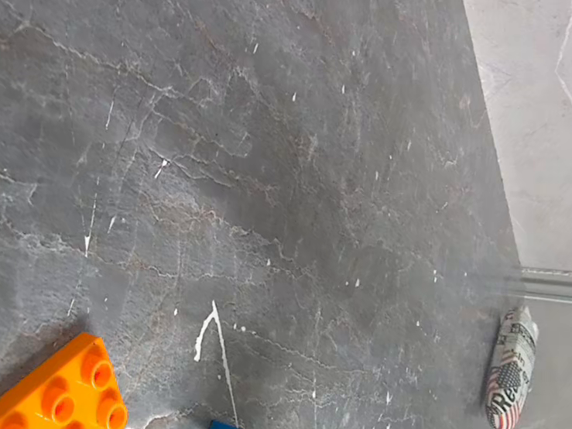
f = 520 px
### What's the depth to the surface at (46,292)?
14.5cm

### In terms of distance from the camera, does the surface at (434,45) exceed the surface at (180,103)? Return a boolean.
true

### Distance of the surface at (64,358) from the lens?
14.4cm

### Depth reading at the surface at (497,252)?
73.6cm

### What's the depth of the surface at (318,314) in this frame?
31.0cm

### From where this photo was taken, how far away is the surface at (477,109)?
60.7cm

### Tell me the distance between the surface at (180,103) and the surface at (497,252).
61.3cm

